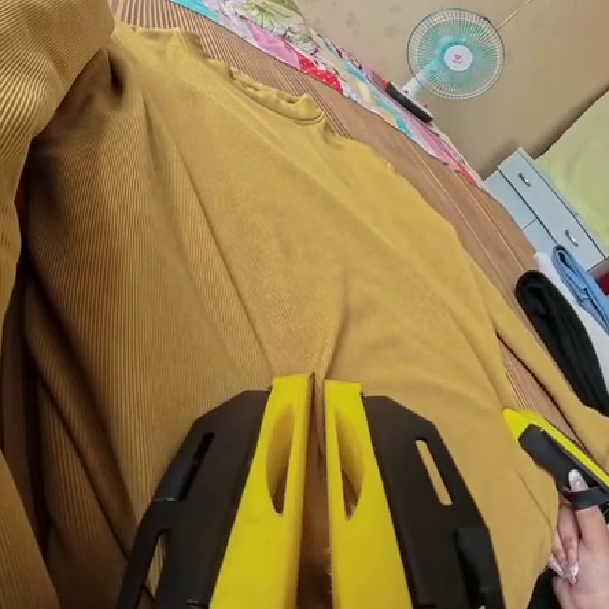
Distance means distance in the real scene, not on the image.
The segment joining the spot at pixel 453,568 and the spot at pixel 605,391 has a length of 736mm.
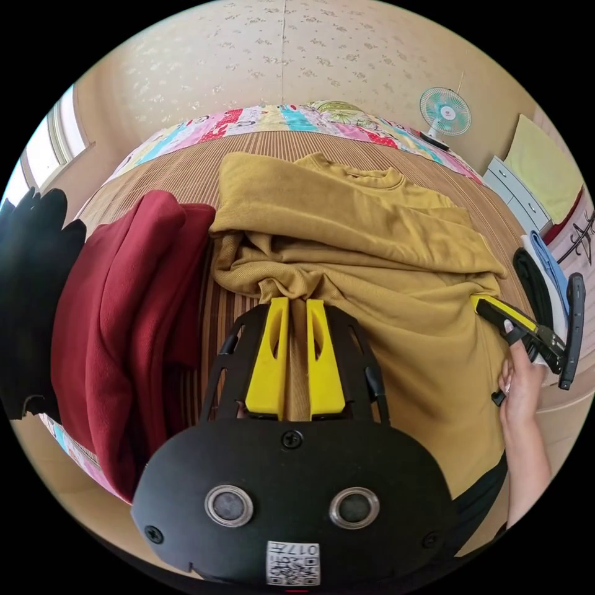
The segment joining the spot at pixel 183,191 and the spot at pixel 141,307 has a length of 286mm.
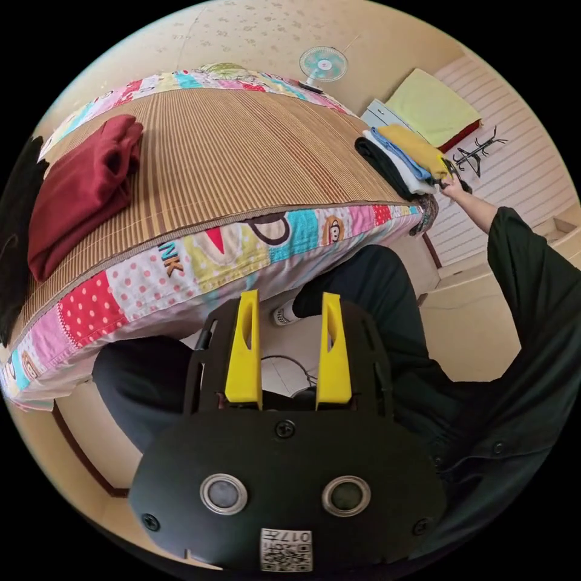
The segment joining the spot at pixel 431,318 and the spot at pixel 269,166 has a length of 1419mm.
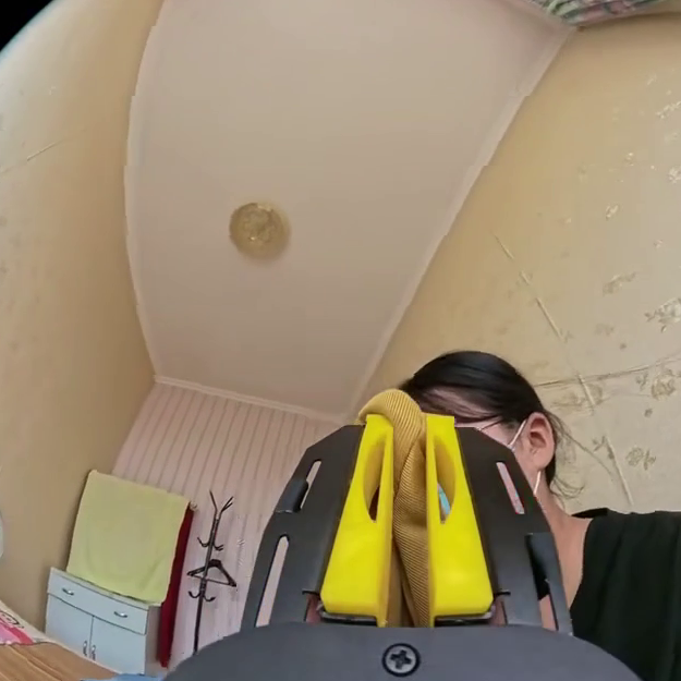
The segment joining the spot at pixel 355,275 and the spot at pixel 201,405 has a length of 2167mm.
